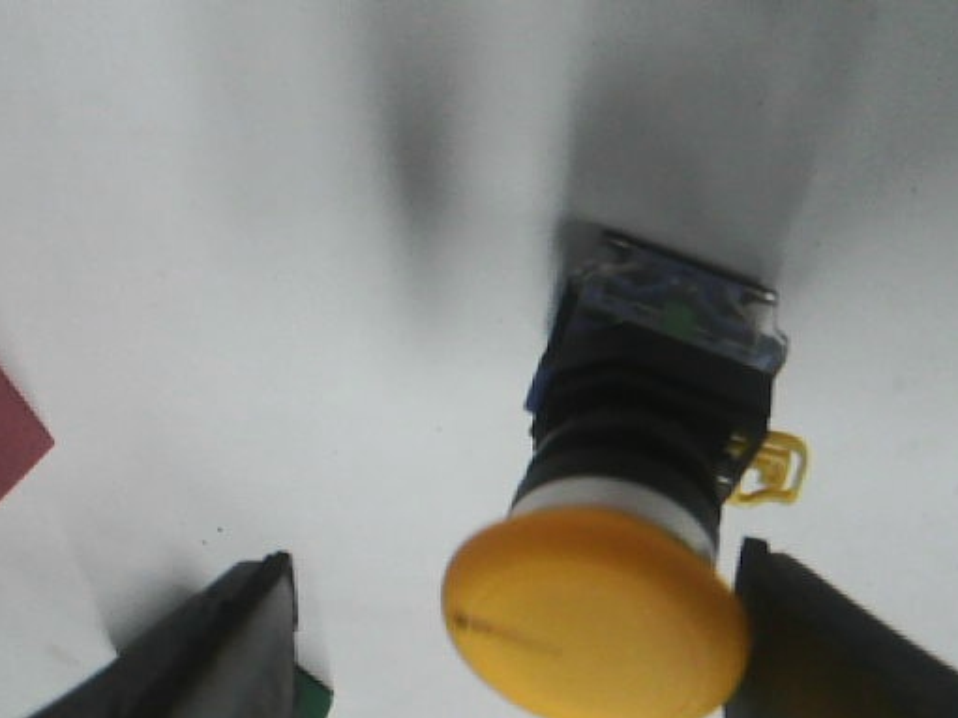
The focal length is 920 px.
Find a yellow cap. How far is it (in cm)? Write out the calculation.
Location: (580, 610)
Endpoints: (445, 576), (744, 661)
Span in pixels = √((744 − 445)² + (661 − 576)²) = 311 px
Real span ≈ 3.8 cm
Distance from the camera = focal length × real span / span in pixels = 920 × 3.8 / 311 = 11.2 cm
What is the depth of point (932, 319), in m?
0.158
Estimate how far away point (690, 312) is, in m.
0.142
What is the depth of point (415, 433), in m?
0.204
